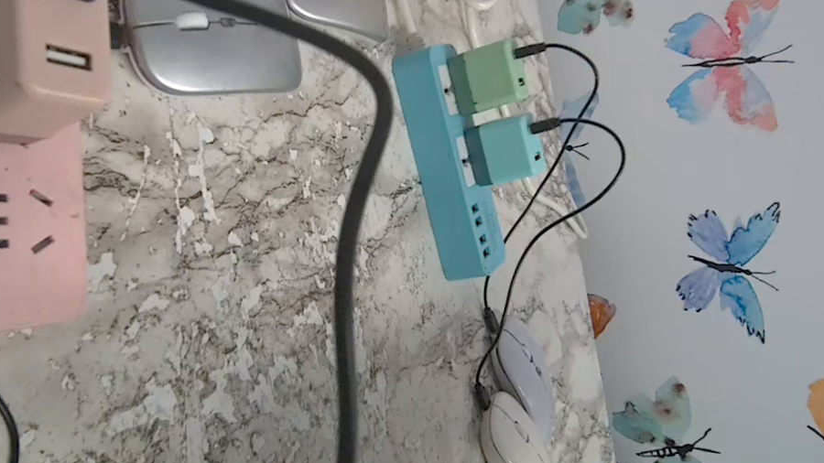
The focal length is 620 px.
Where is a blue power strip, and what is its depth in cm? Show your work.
Location: (459, 204)
Edge pixels: (421, 51), (478, 277)
Size in the image = sqrt((478 - 421)^2 + (277 - 51)^2) = 233 px
Physical size ≈ 15.6 cm
Distance from the camera = focal length * physical size / size in the image = 620 * 15.6 / 233 = 41.5 cm
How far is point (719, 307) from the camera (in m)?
0.71
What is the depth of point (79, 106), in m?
0.16
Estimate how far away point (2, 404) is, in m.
0.20
